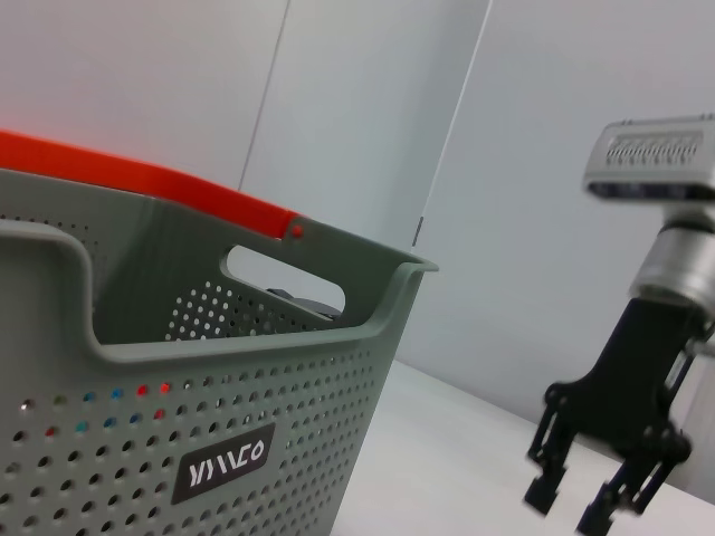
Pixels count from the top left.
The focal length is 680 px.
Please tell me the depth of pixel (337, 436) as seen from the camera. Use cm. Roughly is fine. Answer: Its depth is about 38 cm.
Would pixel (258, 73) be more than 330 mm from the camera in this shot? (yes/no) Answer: yes
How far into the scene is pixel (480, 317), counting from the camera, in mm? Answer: It's roughly 924 mm from the lens.
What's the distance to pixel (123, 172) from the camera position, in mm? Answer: Looks like 500 mm.
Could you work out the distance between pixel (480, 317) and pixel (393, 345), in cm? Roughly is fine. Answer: They're about 54 cm apart.
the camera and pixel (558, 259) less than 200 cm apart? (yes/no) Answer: yes
